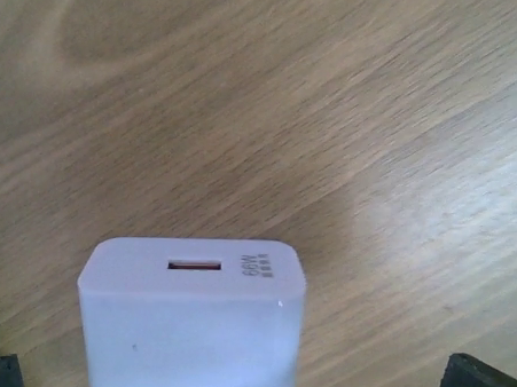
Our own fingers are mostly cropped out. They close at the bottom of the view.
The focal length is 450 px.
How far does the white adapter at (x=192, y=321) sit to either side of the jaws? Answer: 0.8 cm left
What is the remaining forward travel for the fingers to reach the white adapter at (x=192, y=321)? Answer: 0.6 cm
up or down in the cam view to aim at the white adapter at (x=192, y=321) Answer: up
